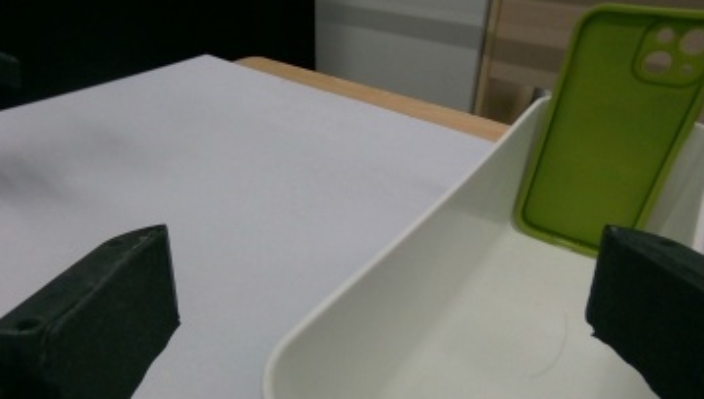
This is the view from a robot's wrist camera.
(1) Seen from the camera, which is farther off, the long white bin seen at 397,270 or pixel 411,175?
Solution: Pixel 411,175
(2) Is pixel 374,59 farther from the camera than the green phone case?
Solution: Yes
(3) Figure out the depth difference between pixel 100,155 and the closer pixel 581,20
Solution: 166 mm
(4) Give me the range from the camera to pixel 49,112.
Solution: 516 mm
